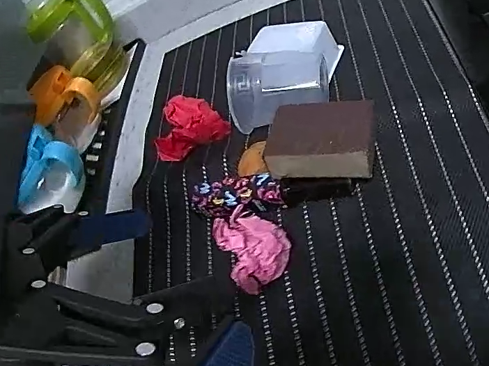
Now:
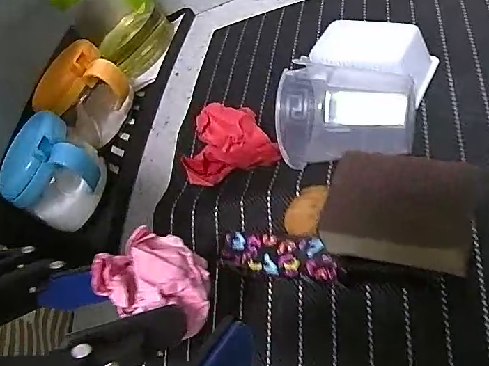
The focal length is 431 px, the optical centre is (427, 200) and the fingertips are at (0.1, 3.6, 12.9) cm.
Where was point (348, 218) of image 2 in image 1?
[285, 144]
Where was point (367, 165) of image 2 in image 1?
[296, 111]
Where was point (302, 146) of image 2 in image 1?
[249, 113]
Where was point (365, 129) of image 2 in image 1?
[293, 91]
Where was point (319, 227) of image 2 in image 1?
[265, 160]
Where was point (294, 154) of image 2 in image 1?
[242, 120]
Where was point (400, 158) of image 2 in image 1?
[319, 104]
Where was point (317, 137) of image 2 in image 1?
[259, 103]
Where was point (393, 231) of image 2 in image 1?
[317, 146]
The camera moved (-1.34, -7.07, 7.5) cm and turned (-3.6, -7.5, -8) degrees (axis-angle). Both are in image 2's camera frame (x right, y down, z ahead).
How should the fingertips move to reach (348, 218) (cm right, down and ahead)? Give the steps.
In image 1: (285, 144)
Lens distortion: small
Without the rotation = (285, 144) rotated by (3.6, 7.5, 8) degrees = (355, 103)
Shift in y = 103 - 218 = -115 px
Pixels from centre = 103 - 200 = -97 px
Depth = (focal length * move down - pixels from centre * move ahead) / shift = (431 * (-7.07) - (-97) * 7.5) / (-115) = (-3047.17 - (-727.5)) / (-115) = -2319.67 / (-115) = 20.2 cm
Right of the camera = (x - centre x) * depth / focal length = (348 - 427) * 20.2 / 431 = -3.7 cm
Down from the camera = (y - centre y) * depth / focal length = (218 - 200) * 20.2 / 431 = 0.8 cm
From the fingertips = (right, down, depth) - fingertips = (-3.7, 0.8, 20.2) - (0.1, 3.6, 12.9) = (-3.8, -2.8, 7.3) cm
Would closing now pinch that exact spot? no
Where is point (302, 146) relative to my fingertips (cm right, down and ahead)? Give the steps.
In image 1: (249, 113)
Lens distortion: too large to triangulate
Estimated depth: about 22.9 cm
Right of the camera: about -6.9 cm
Down from the camera: about -3.0 cm
From the fingertips = (right, down, depth) - fingertips = (-6.9, -3.0, 22.9) - (0.1, 3.6, 12.9) = (-7.0, -6.6, 10.0) cm
Would closing now pinch that exact spot? no
